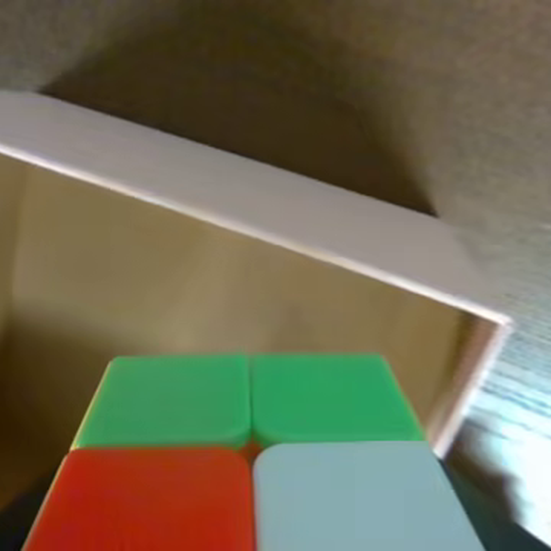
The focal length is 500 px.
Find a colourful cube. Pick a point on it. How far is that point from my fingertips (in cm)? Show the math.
Where the fingertips would meet: at (251, 456), depth ≈ 9.5 cm
Colourful cube: at (170, 398), depth ≈ 8.2 cm
Forward = object depth − fingertip depth = 8.2 − 9.5 = -1.3 cm
Right of the fingertips ≈ -1.3 cm
Down from the fingertips ≈ -1.4 cm
Distance = √(forward² + right² + down²) = √((-1.3)² + (-1.3)² + (-1.4)²) = 2.3 cm
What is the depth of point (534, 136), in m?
0.189
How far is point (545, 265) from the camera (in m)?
0.204
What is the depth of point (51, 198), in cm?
23.5
